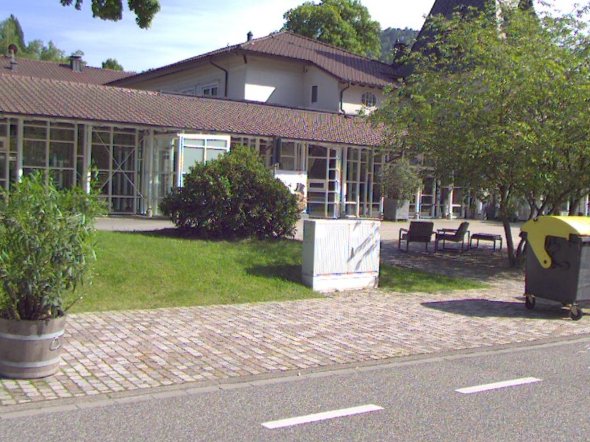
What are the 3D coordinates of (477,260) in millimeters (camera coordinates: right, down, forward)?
(4189, 863, 15905)

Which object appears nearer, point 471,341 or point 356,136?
point 471,341

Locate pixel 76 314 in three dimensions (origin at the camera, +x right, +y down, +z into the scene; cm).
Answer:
(-261, 107, 797)

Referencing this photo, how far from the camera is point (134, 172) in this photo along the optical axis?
86.0ft

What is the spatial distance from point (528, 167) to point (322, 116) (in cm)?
2015

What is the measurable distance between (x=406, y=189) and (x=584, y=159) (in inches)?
607

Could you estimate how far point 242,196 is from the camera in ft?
47.8

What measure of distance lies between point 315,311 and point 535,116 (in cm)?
724

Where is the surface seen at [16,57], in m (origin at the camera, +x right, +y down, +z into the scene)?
(-22.79, -12.83, 54.37)

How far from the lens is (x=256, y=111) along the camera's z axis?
3051 cm

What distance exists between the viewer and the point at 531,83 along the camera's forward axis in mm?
13566

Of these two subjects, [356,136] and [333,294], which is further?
[356,136]

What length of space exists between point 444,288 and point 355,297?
2109 millimetres

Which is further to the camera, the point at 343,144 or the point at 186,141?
the point at 343,144

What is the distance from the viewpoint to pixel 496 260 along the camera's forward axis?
1581cm

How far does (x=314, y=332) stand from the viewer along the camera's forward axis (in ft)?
26.2

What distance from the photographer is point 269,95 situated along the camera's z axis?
37576 millimetres

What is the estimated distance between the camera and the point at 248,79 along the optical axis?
120 ft

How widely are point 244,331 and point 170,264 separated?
10.6 feet

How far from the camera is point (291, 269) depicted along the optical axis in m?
11.5

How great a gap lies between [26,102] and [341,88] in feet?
61.3

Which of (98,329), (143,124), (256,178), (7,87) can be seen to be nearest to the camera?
(98,329)

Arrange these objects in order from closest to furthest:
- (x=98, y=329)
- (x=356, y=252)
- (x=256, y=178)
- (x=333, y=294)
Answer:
(x=98, y=329)
(x=333, y=294)
(x=356, y=252)
(x=256, y=178)
